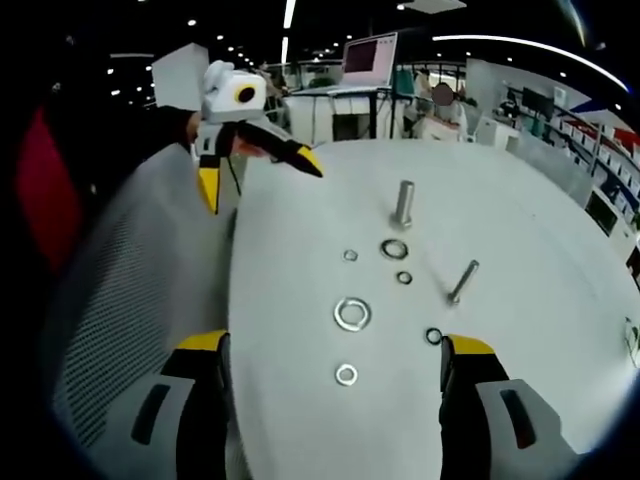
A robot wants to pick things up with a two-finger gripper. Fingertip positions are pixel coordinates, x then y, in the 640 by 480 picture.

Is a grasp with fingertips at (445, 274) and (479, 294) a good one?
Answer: Yes

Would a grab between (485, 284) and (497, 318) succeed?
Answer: No

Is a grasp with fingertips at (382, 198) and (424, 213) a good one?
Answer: Yes

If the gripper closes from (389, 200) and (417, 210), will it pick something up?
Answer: Yes

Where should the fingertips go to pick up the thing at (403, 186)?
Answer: [[384, 202], [423, 208]]

